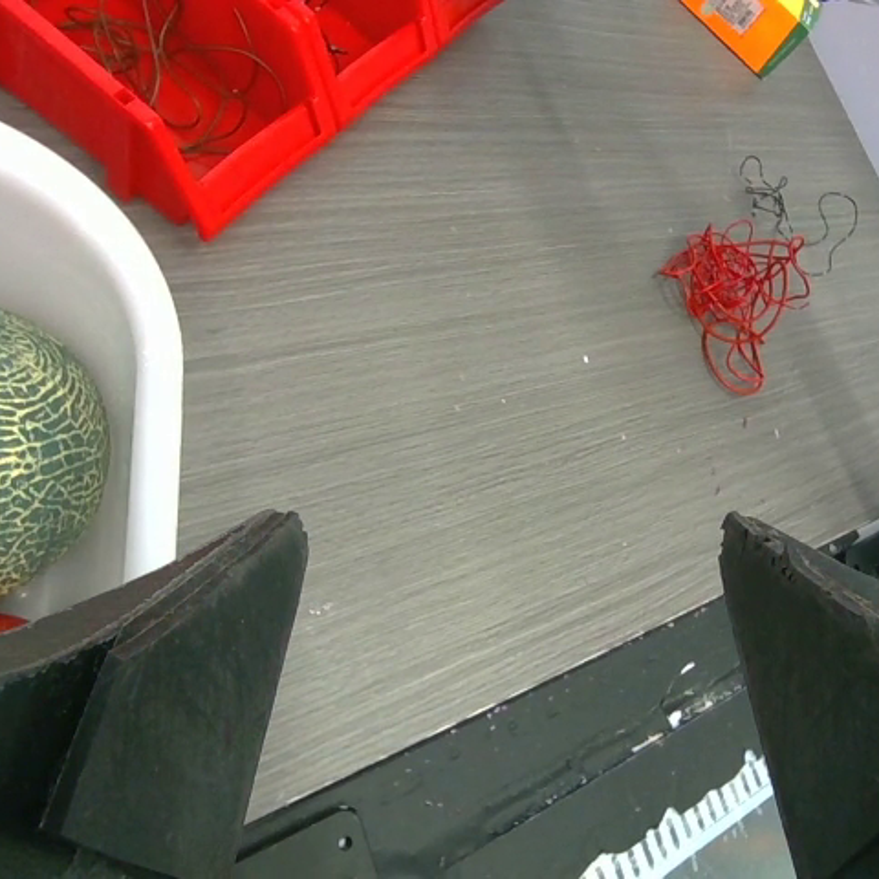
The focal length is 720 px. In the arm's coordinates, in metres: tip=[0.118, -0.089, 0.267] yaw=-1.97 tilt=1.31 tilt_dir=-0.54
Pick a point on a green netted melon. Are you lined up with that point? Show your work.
Green netted melon: pixel (22, 416)
Going straight down, the gripper lands at: (282, 658)
Gap right in the picture ≈ -0.114 m
Gap up in the picture ≈ 0.062 m
Picture right, in the arm's axes = (cos(yaw), sin(yaw)) = (cos(-1.97), sin(-1.97)) = (-0.389, -0.921)
Picture up, in the arm's axes = (-sin(yaw), cos(yaw)) = (0.921, -0.389)
Move = gap right × picture right + gap up × picture up = -0.114 × (-0.389, -0.921) + 0.062 × (0.921, -0.389) = (0.101, 0.081) m
Goal = tip + move = (0.118, -0.089) + (0.101, 0.081) = (0.219, -0.008) m
Distance to move = √(0.101² + 0.081²) = 0.129 m
Lined up (within 0.02 m)? 0.129 ≥ 0.02, so no
